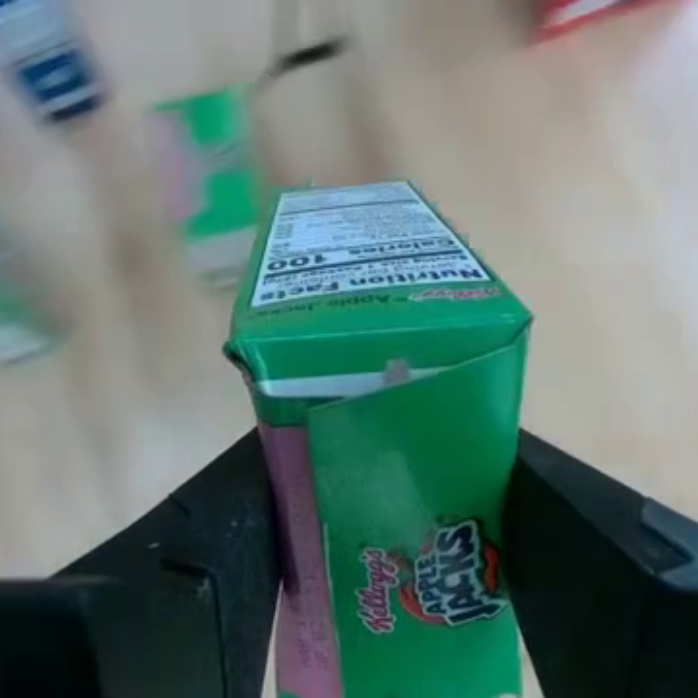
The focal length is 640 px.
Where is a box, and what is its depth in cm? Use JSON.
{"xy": [377, 342], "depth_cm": 7.7}
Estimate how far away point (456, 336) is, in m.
0.078
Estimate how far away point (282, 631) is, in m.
0.093
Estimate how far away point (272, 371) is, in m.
0.078
